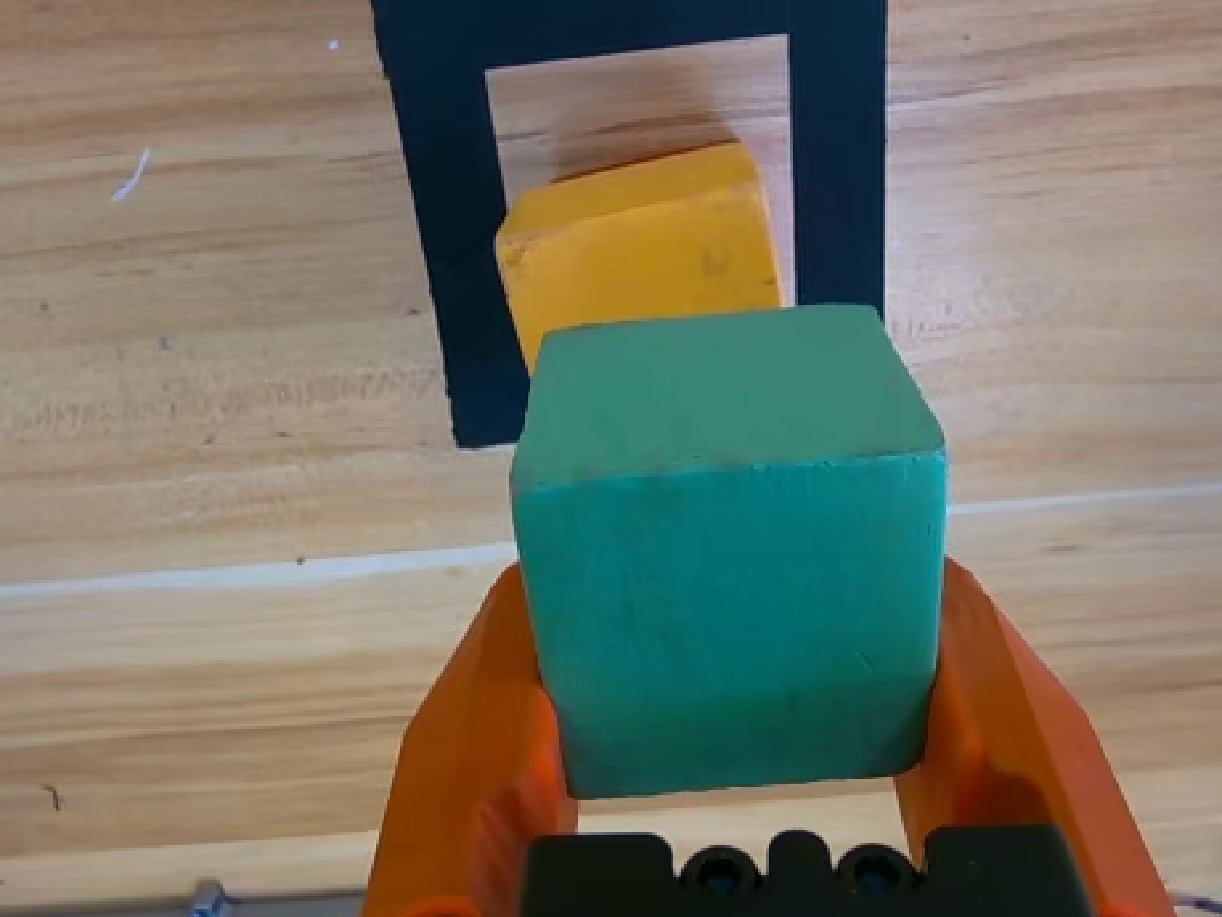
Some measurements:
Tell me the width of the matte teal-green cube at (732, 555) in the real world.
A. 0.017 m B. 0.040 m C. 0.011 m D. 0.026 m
B
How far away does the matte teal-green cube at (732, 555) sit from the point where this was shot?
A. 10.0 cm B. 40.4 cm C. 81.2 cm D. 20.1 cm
A
